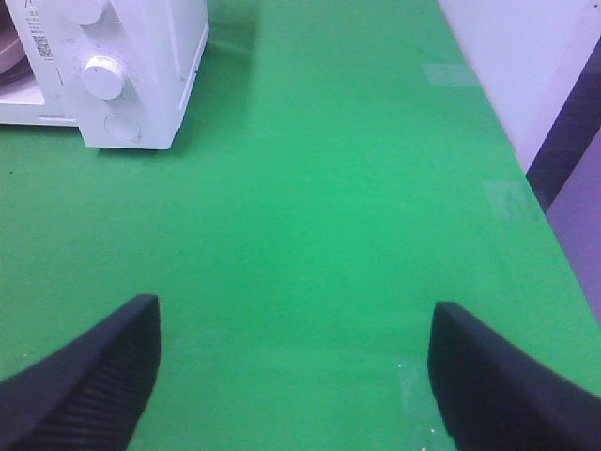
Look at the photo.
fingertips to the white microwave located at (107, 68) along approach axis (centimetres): 34.4
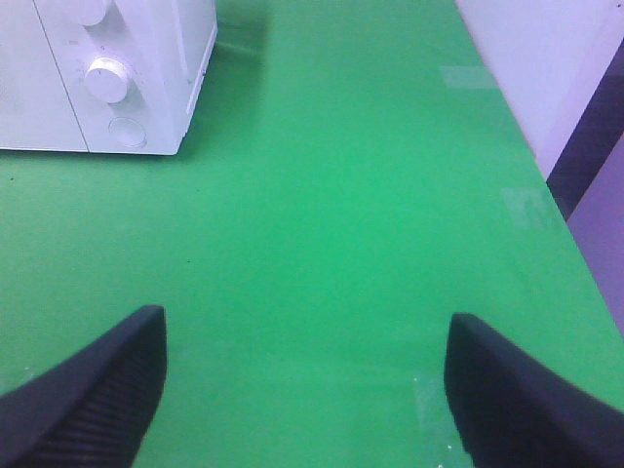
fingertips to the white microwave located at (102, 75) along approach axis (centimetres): 34.3
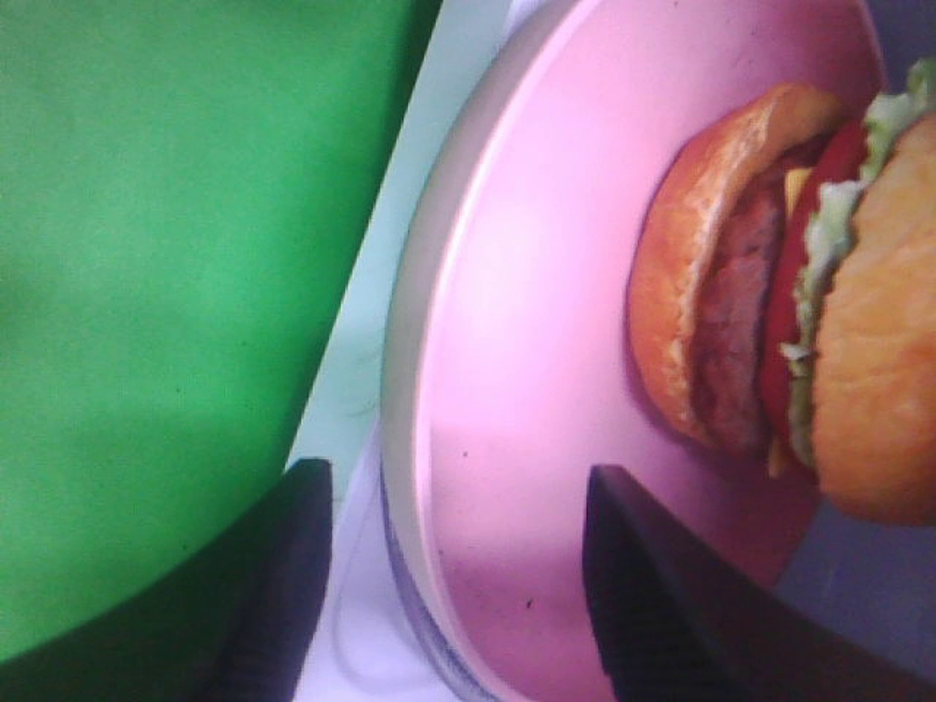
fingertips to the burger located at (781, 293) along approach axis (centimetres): 8.1
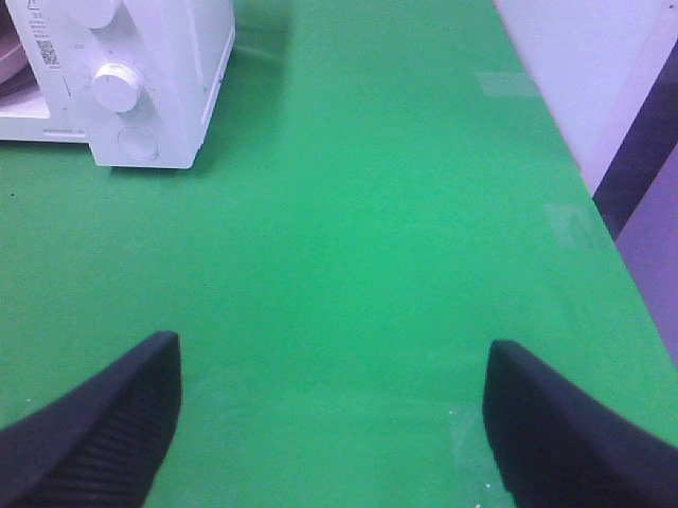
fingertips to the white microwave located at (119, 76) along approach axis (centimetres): 34.3
